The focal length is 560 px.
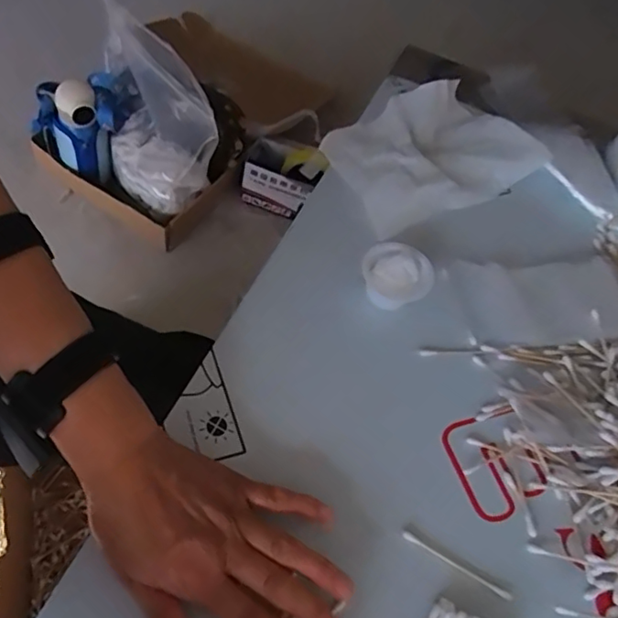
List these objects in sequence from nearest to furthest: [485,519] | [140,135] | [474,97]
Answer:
[485,519], [474,97], [140,135]

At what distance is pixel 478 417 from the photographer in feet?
1.374

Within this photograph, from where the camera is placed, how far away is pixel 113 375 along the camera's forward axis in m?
0.318

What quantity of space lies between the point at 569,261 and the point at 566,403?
0.441 feet

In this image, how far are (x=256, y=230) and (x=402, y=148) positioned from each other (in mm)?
564

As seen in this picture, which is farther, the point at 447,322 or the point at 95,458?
the point at 447,322

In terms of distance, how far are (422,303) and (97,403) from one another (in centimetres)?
26.3

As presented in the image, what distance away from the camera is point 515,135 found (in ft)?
1.843

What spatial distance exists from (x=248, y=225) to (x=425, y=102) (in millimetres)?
549

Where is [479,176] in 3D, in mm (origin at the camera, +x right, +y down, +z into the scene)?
(151, -119, 542)

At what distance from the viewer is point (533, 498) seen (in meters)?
0.396

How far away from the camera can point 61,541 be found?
2.274 feet

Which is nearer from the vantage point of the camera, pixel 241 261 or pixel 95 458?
pixel 95 458

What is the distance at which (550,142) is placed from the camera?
55.3 cm

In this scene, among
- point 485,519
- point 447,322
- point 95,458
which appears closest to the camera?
point 95,458

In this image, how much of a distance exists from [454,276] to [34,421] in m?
0.339

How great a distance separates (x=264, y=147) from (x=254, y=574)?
0.871 m

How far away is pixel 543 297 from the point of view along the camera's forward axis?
484 mm

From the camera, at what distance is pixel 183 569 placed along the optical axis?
29.6cm

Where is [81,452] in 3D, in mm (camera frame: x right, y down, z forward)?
(-128, 81, 297)

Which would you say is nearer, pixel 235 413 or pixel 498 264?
pixel 235 413

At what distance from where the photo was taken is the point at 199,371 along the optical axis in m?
0.398

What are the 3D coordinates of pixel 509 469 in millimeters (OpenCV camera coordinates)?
(137, 112, 402)
